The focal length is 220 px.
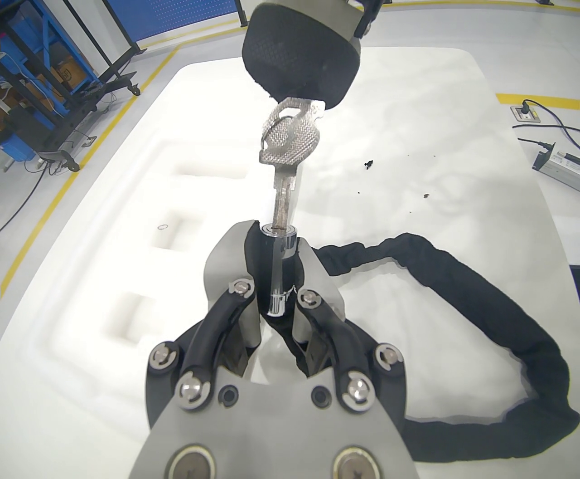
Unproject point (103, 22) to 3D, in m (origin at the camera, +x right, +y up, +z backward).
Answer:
(-1.988, 2.544, -2.177)

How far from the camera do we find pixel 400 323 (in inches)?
6.90

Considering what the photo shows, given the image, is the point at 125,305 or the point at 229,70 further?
the point at 229,70

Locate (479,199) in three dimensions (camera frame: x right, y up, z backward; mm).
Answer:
(213, 46, -216)

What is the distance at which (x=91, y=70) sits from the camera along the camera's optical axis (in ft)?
6.904

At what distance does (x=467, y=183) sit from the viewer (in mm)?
227

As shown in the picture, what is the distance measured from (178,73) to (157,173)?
370 millimetres

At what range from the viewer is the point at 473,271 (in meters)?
0.166

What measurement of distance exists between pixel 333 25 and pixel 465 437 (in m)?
0.236

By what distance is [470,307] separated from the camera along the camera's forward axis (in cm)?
16.4

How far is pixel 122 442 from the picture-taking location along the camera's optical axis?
162mm

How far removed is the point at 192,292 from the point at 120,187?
17.1 cm

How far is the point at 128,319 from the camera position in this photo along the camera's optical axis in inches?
7.78

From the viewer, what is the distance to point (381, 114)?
301 mm

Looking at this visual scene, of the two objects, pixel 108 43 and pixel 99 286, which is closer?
pixel 99 286

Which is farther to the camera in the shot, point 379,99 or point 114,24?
point 114,24

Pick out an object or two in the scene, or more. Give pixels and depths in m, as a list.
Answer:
- lock (278, 276): 0.101 m
- silver key (290, 146): 0.090 m

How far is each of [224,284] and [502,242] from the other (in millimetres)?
258
